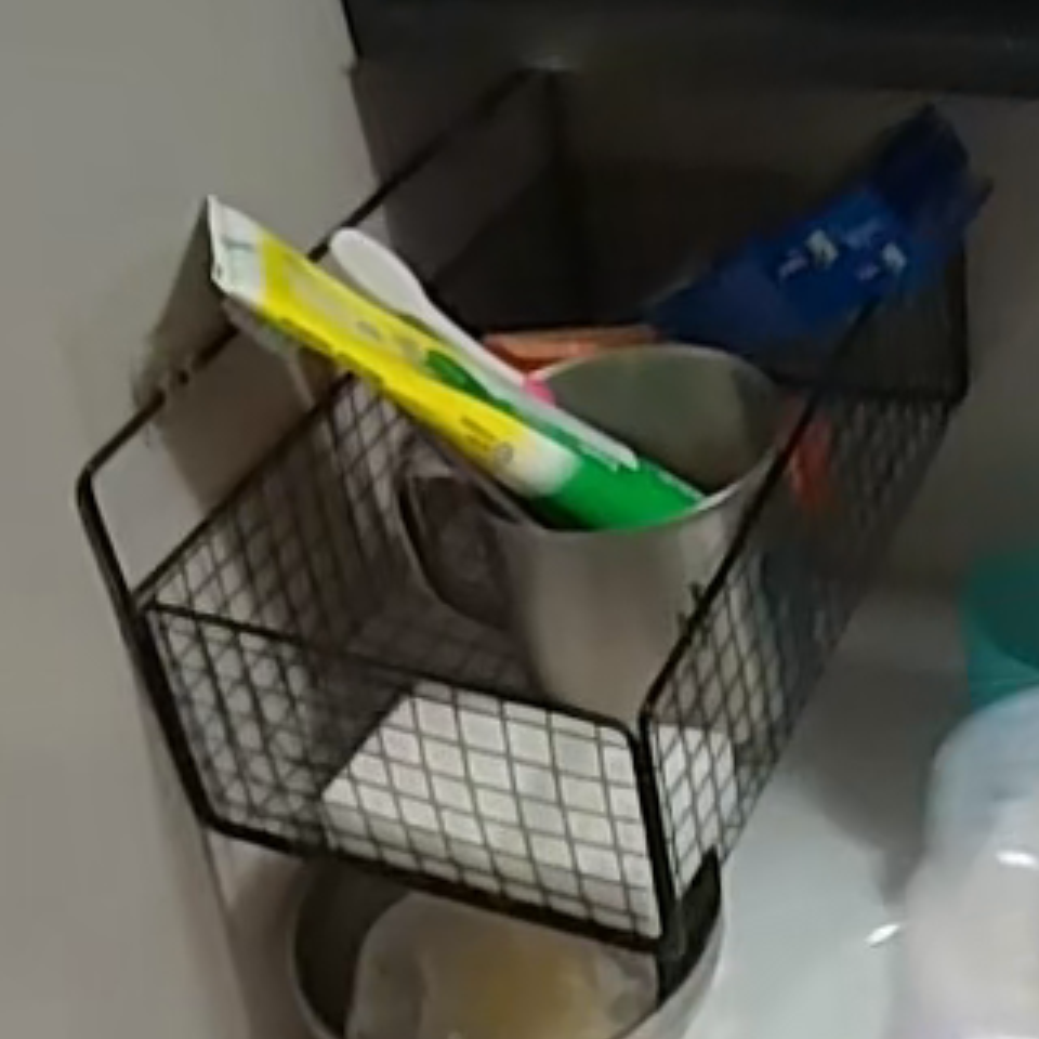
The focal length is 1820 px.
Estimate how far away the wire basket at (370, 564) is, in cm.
55.3
